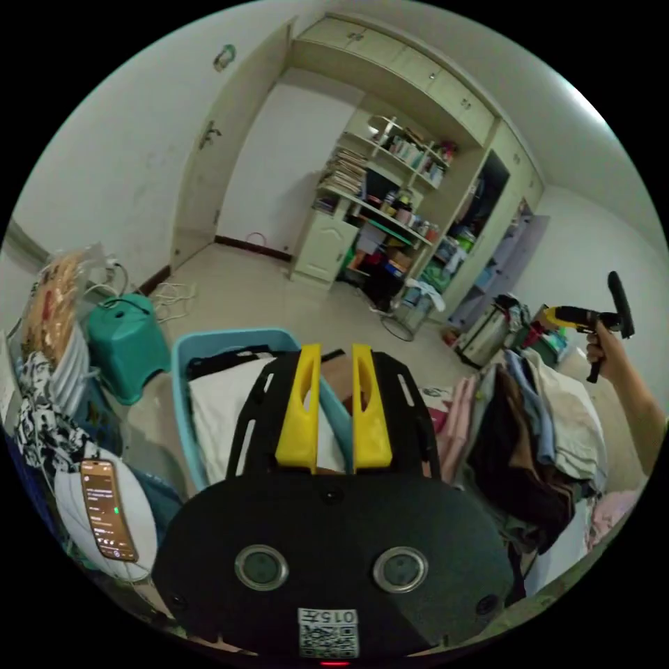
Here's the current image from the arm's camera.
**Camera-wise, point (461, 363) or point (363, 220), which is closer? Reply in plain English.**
Point (363, 220) is in front.

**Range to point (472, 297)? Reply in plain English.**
264 centimetres.

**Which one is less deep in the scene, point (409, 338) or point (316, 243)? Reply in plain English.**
Closer: point (316, 243)

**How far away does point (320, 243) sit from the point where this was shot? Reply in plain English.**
About 202 centimetres.

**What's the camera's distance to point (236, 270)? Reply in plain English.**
It's about 205 centimetres away.

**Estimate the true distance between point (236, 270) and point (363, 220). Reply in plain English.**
Looks like 159 centimetres.

